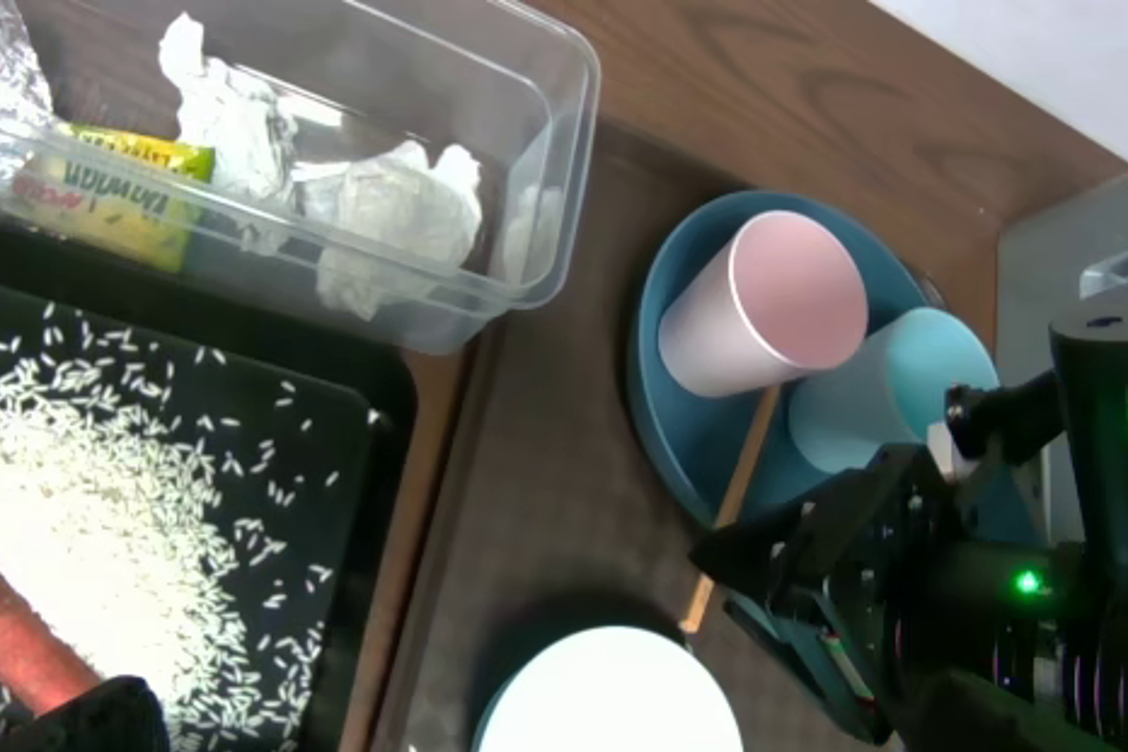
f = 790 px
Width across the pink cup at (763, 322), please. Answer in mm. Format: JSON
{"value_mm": 69}
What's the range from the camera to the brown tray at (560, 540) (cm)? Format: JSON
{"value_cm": 37.7}
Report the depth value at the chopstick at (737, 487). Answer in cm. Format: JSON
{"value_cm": 36.6}
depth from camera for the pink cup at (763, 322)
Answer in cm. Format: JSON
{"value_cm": 34.7}
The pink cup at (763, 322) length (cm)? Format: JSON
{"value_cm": 9.7}
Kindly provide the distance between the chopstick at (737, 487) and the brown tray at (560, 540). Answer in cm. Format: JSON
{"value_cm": 8.7}
